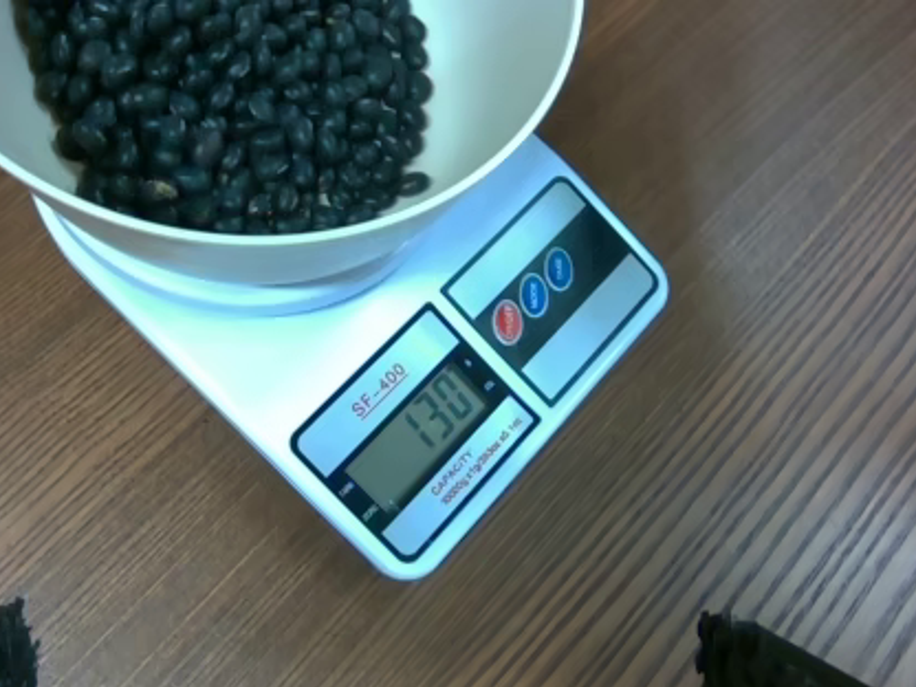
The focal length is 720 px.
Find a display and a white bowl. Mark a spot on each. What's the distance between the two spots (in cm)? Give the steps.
Display: pixel (428, 428), depth ~ 23.6 cm
White bowl: pixel (500, 42), depth ~ 21.4 cm
Offset across the image ~ 11.9 cm
Depth offset = 23.6 - 21.4 = 2.2 cm
Distance = sqrt(offset across the image**2 + depth offset**2) = sqrt(11.9**2 + 2.2**2) = 12.1 cm
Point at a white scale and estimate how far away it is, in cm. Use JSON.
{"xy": [404, 388], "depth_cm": 23.6}
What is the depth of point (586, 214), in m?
0.261
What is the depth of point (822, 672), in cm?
7.6
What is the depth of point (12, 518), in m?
0.227
